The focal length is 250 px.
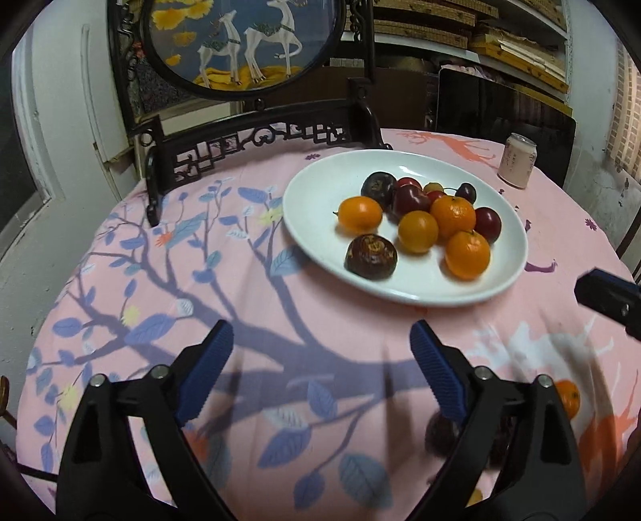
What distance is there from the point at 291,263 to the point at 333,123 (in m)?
0.295

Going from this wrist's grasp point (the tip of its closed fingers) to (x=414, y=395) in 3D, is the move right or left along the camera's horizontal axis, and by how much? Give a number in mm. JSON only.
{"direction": "right", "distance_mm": 60}

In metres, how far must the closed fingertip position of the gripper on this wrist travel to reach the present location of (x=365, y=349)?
0.050

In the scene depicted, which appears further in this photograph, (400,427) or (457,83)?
(457,83)

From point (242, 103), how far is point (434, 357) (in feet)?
3.714

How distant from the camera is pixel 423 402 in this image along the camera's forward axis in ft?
0.411

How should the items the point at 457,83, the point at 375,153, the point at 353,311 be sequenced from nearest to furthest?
the point at 353,311, the point at 375,153, the point at 457,83

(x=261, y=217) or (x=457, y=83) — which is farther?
(x=457, y=83)

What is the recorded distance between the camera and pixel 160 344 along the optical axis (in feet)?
0.517

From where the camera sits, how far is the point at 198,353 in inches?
3.25

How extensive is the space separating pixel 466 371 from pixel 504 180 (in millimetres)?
437

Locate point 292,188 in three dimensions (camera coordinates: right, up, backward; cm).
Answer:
(-2.9, 6.7, -24.6)

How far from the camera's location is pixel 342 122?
0.388 metres

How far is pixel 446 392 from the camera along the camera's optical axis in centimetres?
7.1

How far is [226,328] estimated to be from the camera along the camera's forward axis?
0.351 feet

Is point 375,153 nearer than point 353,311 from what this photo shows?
No

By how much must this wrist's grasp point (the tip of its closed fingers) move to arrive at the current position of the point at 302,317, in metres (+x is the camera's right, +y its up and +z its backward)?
(-0.013, -0.011, -0.045)

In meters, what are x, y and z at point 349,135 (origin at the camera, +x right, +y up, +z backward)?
(0.053, 0.215, -0.409)

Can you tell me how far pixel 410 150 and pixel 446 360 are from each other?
16.71 inches

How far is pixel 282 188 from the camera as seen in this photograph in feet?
1.013

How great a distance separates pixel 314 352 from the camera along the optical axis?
156mm

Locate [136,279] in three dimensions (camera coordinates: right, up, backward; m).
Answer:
(-0.197, -0.027, -0.210)

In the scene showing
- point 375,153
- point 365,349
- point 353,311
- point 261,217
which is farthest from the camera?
point 375,153

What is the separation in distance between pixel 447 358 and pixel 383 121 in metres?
1.124

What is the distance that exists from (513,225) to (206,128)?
41.8cm

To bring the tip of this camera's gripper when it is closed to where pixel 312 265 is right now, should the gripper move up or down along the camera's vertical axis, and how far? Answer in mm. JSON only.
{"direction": "up", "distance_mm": 25}

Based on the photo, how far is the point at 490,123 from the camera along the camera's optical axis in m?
0.846
